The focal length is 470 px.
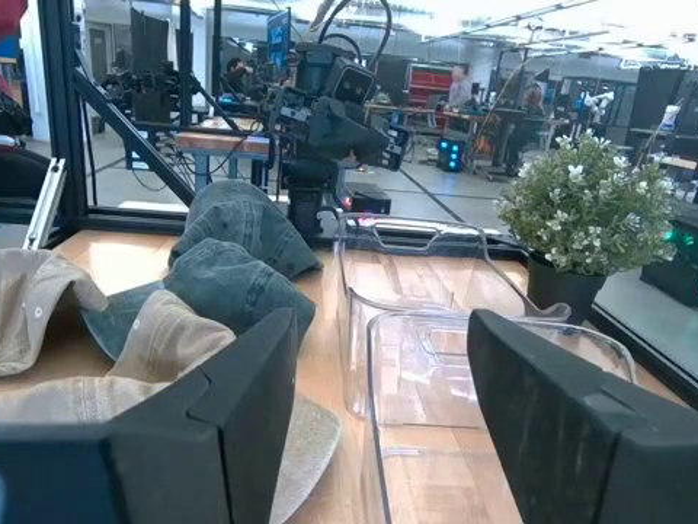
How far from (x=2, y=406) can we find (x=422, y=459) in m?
0.28

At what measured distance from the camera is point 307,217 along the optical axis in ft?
2.49

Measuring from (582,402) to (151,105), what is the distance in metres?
2.56

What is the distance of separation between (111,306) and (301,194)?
0.38m

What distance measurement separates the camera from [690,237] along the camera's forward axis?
3219 mm

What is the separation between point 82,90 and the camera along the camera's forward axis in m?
0.66

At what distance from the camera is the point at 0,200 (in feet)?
2.44

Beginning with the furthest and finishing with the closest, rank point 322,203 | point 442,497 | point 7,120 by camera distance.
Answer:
point 7,120 → point 322,203 → point 442,497

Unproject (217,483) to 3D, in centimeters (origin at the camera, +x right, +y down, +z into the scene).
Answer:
(-1.8, 3.0, 6.2)

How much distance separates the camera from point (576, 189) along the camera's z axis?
49.2 centimetres

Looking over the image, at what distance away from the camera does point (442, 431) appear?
1.245 feet

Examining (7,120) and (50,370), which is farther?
(7,120)

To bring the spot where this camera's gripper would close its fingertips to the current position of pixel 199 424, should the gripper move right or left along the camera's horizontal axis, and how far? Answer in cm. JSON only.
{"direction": "left", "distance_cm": 2.5}

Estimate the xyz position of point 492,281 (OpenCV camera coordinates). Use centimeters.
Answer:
(20.8, 2.8, 69.8)

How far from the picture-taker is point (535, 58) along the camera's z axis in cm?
493.7

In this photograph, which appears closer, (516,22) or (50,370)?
(50,370)

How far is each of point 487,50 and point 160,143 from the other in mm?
4084

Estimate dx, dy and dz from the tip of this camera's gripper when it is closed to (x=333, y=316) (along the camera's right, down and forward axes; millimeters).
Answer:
(-25, 44, 435)

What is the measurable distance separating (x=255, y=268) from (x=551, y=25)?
541.1 centimetres

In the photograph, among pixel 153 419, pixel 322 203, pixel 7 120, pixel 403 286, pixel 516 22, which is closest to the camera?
pixel 153 419

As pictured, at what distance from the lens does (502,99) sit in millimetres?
5097

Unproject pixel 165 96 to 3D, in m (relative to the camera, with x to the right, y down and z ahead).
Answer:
(-0.960, -0.860, 2.409)

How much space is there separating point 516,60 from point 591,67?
0.72m

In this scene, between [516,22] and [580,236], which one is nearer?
[580,236]

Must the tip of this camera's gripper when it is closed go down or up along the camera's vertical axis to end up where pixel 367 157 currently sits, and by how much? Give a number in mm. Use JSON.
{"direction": "up", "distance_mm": 147}

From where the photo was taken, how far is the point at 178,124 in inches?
84.21

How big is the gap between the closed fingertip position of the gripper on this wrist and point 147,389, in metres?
0.23
